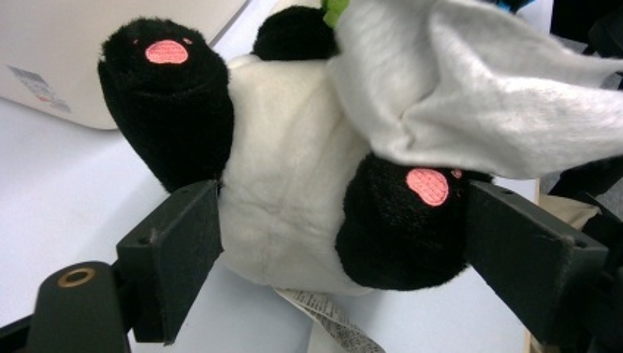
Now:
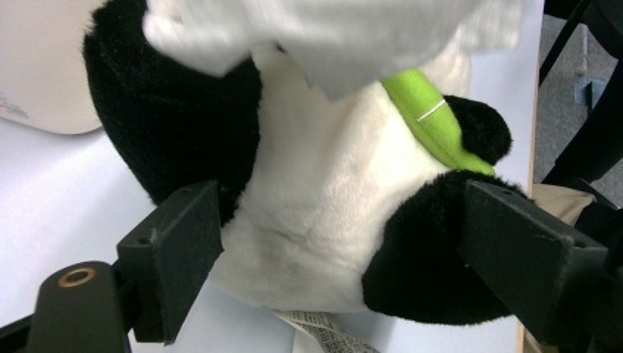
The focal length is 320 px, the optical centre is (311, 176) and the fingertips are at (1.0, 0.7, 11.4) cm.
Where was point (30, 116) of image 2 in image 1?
[72, 111]
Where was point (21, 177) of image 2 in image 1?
[59, 167]
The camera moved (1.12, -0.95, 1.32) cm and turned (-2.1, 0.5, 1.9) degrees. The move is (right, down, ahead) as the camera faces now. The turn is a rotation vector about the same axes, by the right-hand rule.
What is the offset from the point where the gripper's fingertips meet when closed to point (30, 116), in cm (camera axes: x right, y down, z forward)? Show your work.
Match in image 1: (72, 111)
Lens distortion: small
With the camera's turn undone = (72, 111) rotated by (2.1, -0.5, -1.9) degrees = (63, 106)
Disparity in x = 63 − 30 = 33 px
Pixels from centre = 63 − 311 = -248 px
Depth = (focal length × move right − pixels from centre × move ahead) ÷ disparity = (320 × 1.12 − (-248) × 1.32) ÷ 33 = (358.4 − (-327.36)) ÷ 33 = 685.76 ÷ 33 = 20.8 cm
Right of the camera ≈ -18.5 cm
Down from the camera ≈ -3.9 cm
Offset = (right, down, depth) − fingertips = (-18.5, -3.9, 20.8) − (1.0, 0.7, 11.4) = (-19.5, -4.6, 9.4) cm
Between the fingers? no
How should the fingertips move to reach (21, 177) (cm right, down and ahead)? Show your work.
Match in image 1: (59, 167)
Lens distortion: small
With the camera's turn undone = (59, 167) rotated by (2.1, -0.5, -1.9) degrees = (54, 164)
Disparity in x = 54 − 21 = 33 px
Pixels from centre = 54 − 311 = -257 px
Depth = (focal length × move right − pixels from centre × move ahead) ÷ disparity = (320 × 1.12 − (-257) × 1.32) ÷ 33 = (358.4 − (-339.24)) ÷ 33 = 697.64 ÷ 33 = 21.1 cm
Right of the camera ≈ -19.4 cm
Down from the camera ≈ 0.0 cm
Offset = (right, down, depth) − fingertips = (-19.4, 0.0, 21.1) − (1.0, 0.7, 11.4) = (-20.4, -0.7, 9.7) cm
Between the fingers? no
